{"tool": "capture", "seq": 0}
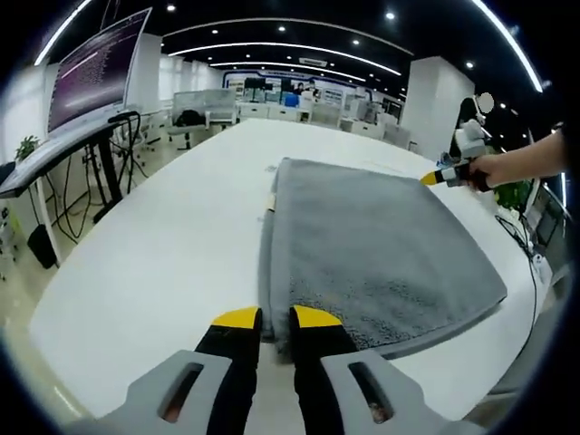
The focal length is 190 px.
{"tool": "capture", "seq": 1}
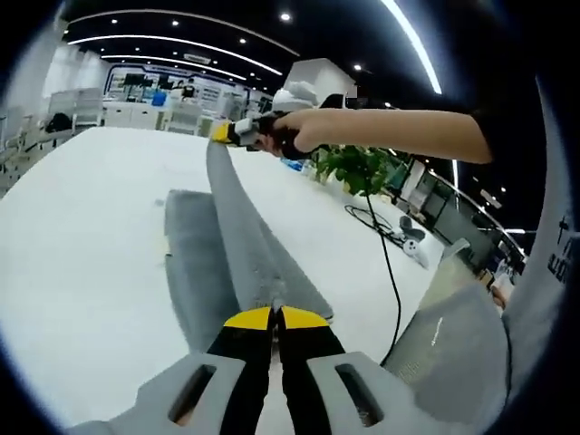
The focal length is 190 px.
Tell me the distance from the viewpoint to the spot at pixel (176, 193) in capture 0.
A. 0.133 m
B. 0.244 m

B.

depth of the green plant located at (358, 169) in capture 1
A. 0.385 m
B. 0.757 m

B.

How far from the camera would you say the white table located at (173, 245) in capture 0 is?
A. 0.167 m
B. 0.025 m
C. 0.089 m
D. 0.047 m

A.

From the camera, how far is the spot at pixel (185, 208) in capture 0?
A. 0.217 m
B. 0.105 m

A.

